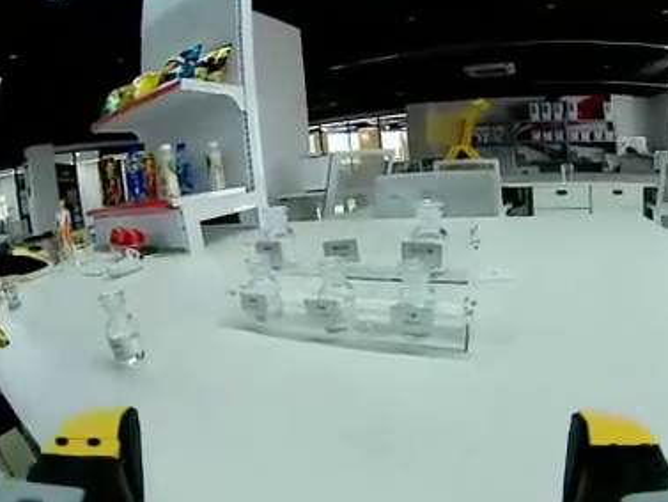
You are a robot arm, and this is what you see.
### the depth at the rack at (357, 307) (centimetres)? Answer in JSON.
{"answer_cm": 45.1}

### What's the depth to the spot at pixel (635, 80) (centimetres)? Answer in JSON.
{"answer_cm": 415.7}

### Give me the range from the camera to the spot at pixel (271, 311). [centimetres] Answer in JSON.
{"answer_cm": 50.0}

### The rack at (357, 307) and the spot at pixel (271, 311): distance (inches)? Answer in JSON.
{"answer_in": 4.9}

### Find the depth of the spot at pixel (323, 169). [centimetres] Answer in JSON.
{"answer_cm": 301.0}

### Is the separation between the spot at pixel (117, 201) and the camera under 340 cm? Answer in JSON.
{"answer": true}

